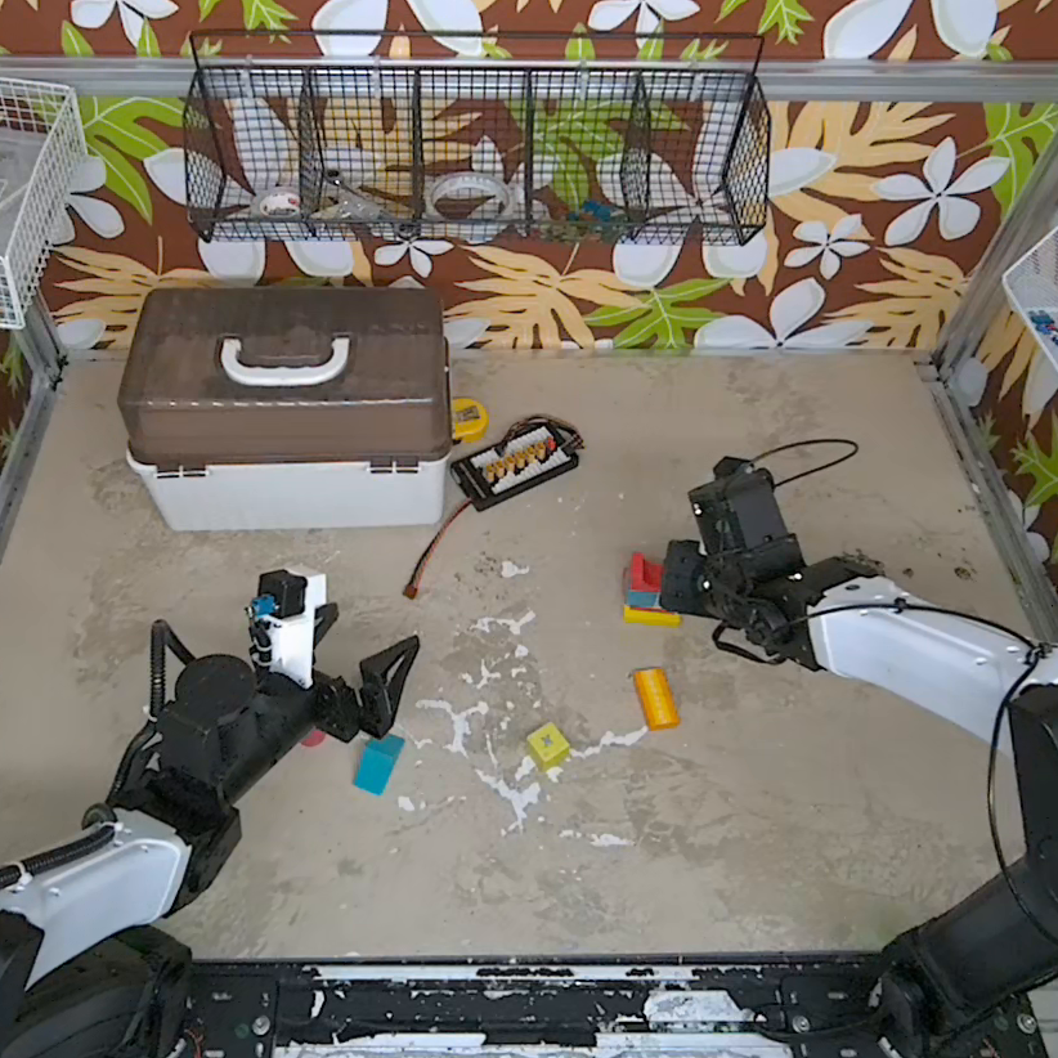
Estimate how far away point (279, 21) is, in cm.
91.9
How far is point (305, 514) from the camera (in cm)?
102.8
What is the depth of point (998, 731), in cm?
48.2
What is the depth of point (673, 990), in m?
0.784
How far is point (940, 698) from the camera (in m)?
0.564
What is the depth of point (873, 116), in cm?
100.7
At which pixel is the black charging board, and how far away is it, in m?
(536, 449), 1.110 m
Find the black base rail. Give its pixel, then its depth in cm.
(699, 1014), 76.4 cm
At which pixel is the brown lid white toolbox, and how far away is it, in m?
(295, 411), 0.891 m
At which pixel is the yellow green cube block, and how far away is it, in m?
(547, 744), 0.876 m
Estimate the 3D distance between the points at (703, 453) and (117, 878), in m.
0.792
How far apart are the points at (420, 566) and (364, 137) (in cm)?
46.5
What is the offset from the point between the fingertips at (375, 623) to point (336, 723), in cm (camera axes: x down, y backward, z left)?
6.6, 8.0, 2.5
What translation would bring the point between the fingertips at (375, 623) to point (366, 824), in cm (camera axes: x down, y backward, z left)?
18.8, -2.3, 1.0
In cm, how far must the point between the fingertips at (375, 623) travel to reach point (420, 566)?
19.0
